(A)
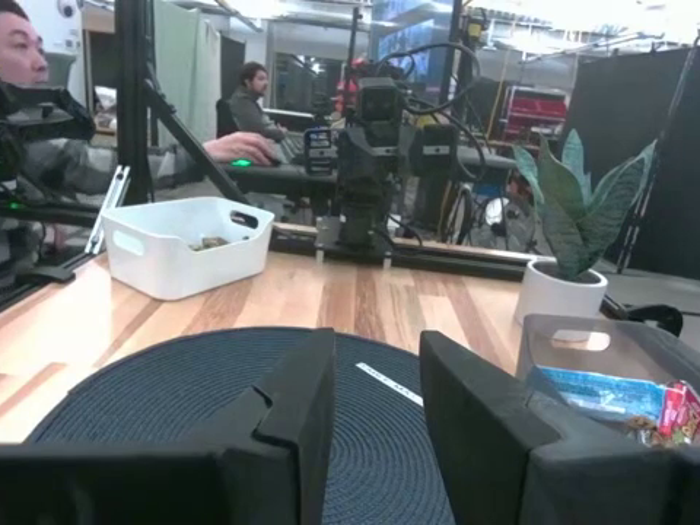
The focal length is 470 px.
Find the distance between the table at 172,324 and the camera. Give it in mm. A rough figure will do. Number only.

497

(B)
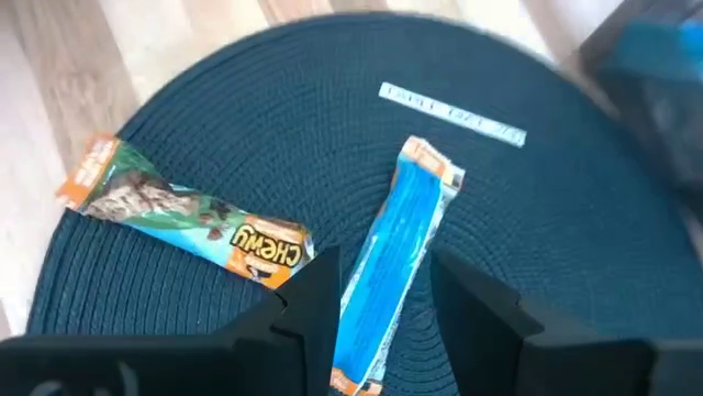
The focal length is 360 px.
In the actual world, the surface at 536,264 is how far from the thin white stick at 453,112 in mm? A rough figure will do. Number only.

106

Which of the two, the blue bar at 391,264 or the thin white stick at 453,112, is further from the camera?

thin white stick

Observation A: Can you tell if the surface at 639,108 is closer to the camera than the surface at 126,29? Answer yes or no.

No

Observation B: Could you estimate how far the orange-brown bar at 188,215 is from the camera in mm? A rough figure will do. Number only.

173

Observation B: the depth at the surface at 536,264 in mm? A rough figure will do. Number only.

213

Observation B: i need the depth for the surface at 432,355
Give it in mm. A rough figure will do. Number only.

193

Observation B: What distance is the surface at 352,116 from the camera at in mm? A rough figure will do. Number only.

218

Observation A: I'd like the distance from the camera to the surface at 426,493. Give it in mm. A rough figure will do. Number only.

320

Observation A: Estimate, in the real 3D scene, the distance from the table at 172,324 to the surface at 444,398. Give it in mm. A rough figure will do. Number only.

459

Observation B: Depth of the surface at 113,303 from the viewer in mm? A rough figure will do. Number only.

176

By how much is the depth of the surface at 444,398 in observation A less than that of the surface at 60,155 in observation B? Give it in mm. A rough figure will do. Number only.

103

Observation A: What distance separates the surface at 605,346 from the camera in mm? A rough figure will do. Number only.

448

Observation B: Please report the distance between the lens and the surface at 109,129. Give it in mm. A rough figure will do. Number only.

198

